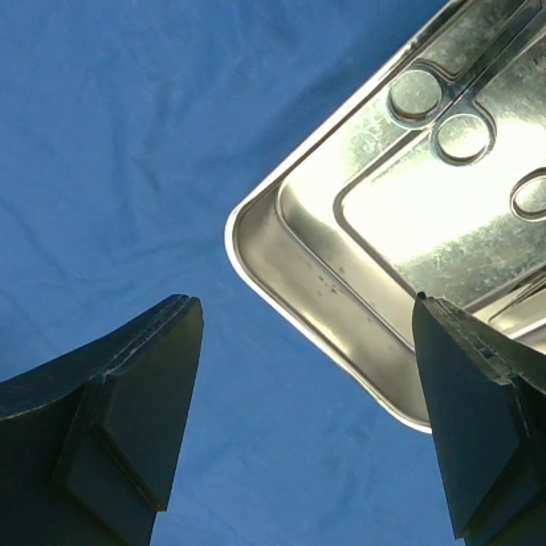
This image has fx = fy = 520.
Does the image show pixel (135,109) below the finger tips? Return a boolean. False.
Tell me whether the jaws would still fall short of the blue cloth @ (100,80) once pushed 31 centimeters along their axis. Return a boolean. False
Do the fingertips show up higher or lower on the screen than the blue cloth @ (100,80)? Lower.
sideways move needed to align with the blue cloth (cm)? Left 10.3 centimeters.
